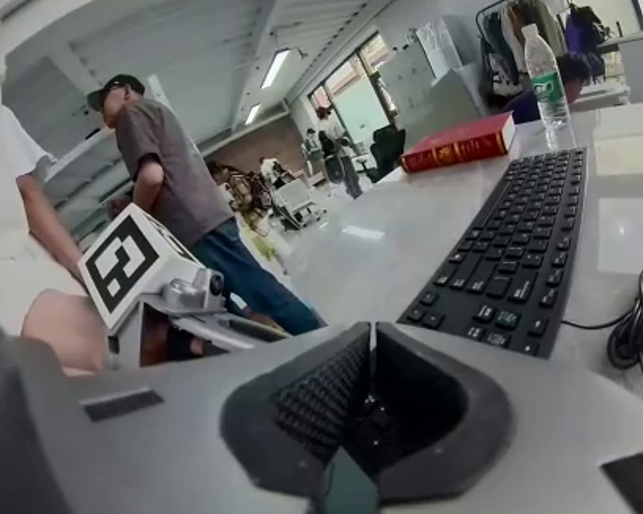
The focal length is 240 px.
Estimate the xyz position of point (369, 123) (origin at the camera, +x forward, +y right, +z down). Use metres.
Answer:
(4.245, 0.911, -2.684)

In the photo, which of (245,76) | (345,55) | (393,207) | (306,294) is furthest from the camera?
(345,55)

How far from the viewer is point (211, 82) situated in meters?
2.993

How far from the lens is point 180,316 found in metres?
0.163

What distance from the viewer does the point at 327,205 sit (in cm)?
472.6

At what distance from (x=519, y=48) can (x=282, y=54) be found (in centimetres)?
287.5

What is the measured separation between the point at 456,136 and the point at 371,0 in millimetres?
3943

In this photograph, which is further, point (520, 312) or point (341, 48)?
point (341, 48)

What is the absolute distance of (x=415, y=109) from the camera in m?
2.651

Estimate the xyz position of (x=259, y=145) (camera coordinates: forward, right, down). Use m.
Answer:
(4.747, -1.402, -2.302)

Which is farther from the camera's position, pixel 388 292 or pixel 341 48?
pixel 341 48

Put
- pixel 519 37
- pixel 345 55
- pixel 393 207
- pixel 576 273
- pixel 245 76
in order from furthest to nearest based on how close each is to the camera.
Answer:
1. pixel 345 55
2. pixel 245 76
3. pixel 519 37
4. pixel 393 207
5. pixel 576 273

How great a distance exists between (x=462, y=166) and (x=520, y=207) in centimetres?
27.0

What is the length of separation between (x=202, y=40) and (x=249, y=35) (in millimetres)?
654

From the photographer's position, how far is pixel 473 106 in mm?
1933

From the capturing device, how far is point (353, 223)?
20.00 inches

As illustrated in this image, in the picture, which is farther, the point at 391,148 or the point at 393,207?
the point at 391,148

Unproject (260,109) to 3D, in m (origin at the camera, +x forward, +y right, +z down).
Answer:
(4.538, -1.431, -3.083)

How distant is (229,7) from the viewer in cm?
159.0

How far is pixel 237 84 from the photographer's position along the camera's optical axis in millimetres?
3462

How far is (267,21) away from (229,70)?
4.266 feet

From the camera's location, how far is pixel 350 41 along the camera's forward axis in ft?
10.475

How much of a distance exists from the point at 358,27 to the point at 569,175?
445.0cm
